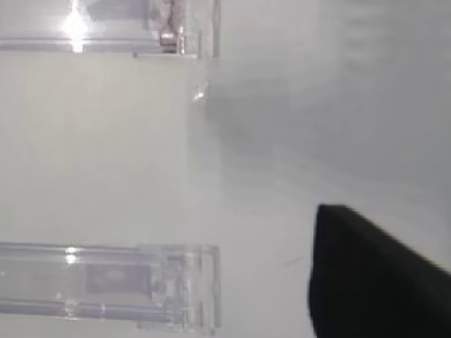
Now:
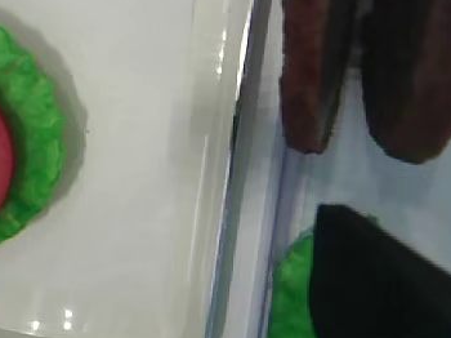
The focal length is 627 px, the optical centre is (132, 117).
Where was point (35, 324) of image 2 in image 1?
out of view
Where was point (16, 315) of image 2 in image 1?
out of view
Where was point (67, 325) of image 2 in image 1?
out of view
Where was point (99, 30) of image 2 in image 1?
out of view
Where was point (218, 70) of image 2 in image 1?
out of view
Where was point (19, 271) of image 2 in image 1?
out of view
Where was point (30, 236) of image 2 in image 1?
out of view
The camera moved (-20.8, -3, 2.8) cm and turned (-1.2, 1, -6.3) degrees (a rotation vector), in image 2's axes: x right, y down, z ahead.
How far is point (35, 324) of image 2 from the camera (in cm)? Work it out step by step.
Same point in image 1: out of view, so can't triangulate
Estimated depth: about 30.3 cm
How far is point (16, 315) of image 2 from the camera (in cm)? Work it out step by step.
Same point in image 1: out of view, so can't triangulate
Estimated depth: about 30.4 cm
